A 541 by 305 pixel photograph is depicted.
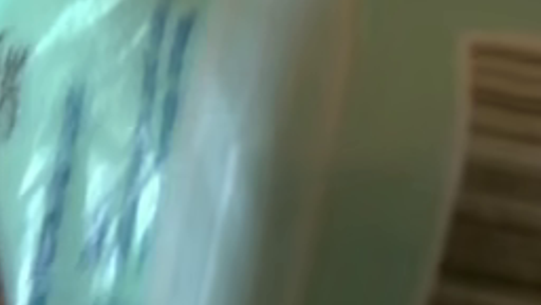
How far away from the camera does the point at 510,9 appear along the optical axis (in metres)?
0.062

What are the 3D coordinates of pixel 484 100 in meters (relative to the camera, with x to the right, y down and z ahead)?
(0.018, -0.004, 0.058)

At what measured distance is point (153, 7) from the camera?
0.057 meters

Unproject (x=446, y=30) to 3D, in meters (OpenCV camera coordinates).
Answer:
(0.015, -0.011, 0.059)

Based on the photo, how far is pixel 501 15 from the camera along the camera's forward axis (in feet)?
0.199

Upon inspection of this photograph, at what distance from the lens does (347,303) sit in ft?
0.188

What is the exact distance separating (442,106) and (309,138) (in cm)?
1.2

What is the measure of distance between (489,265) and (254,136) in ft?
0.074

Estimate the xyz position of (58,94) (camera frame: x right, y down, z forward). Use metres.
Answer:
(-0.019, -0.005, 0.060)

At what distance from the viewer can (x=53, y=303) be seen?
0.060 m

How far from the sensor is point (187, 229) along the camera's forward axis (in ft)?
0.184

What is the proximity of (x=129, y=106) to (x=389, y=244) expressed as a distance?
0.024 meters

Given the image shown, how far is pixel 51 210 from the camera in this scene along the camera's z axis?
6.0 centimetres

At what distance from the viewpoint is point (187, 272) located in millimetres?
56

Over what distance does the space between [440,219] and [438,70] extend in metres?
0.012

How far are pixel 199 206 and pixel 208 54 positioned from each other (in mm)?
12

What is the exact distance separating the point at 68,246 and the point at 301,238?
2.0 centimetres

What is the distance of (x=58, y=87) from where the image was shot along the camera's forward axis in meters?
0.060
